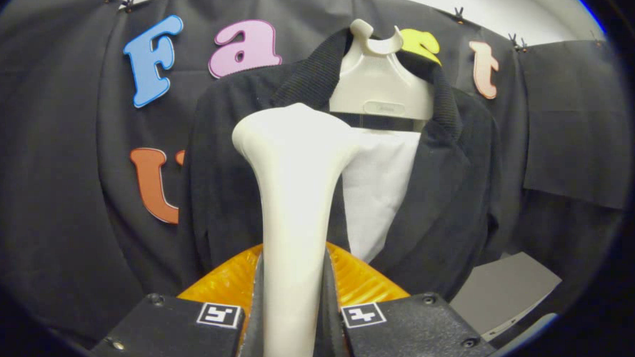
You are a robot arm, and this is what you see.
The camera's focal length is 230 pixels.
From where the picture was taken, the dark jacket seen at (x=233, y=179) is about 20.8 centimeters away.
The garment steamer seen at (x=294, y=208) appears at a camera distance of 12.0 centimeters.
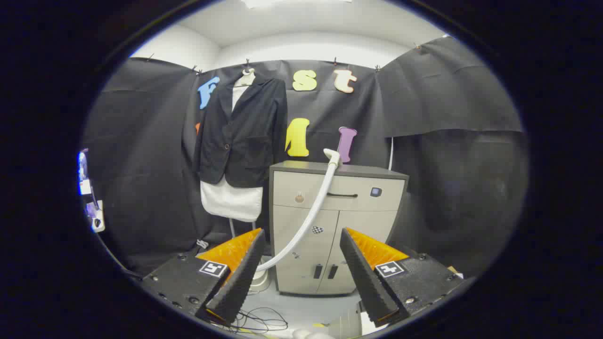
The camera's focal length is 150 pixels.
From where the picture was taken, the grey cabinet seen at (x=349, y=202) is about 53.9 centimeters away.
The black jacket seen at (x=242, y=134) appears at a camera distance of 60.2 centimeters.
